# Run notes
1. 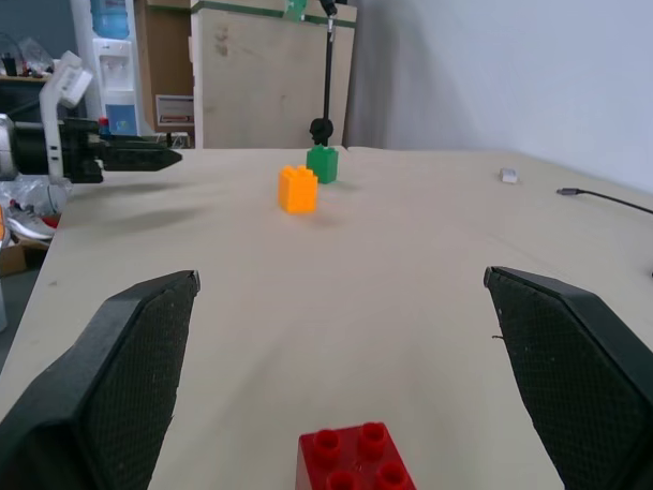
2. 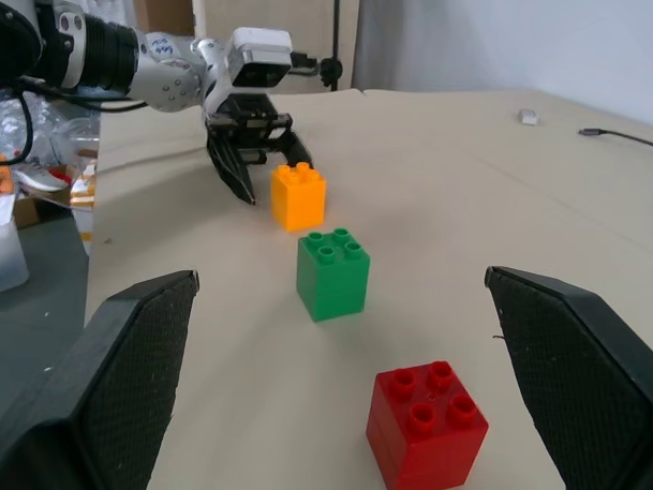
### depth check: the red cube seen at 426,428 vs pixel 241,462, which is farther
Pixel 241,462.

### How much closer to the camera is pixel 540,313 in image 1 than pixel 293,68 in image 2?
26.3 cm.

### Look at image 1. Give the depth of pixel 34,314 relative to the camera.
Roughly 25.2 cm.

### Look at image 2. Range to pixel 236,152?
Roughly 35.5 cm.

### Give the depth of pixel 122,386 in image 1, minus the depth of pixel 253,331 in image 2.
-16.6 cm.

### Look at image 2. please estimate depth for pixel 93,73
Roughly 31.5 cm.

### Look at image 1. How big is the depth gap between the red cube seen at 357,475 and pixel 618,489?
Roughly 7.0 cm.

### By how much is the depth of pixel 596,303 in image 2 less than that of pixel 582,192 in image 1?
53.6 cm.

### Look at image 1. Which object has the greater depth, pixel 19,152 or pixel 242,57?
Pixel 242,57.

